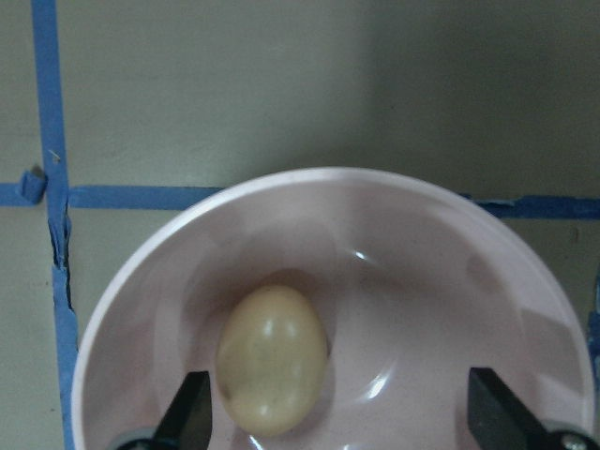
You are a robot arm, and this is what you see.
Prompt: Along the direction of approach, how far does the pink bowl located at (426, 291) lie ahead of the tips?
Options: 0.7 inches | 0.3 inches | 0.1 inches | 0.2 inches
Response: 0.7 inches

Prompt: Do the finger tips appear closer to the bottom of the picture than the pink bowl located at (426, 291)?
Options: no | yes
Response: yes

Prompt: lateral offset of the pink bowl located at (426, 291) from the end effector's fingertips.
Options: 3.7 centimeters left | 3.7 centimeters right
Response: 3.7 centimeters right

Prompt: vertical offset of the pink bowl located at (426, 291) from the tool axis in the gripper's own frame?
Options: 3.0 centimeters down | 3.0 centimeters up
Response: 3.0 centimeters up

